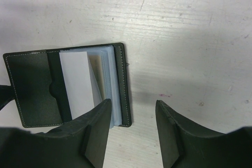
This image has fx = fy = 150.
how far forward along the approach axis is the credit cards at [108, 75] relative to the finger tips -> About 38 mm.
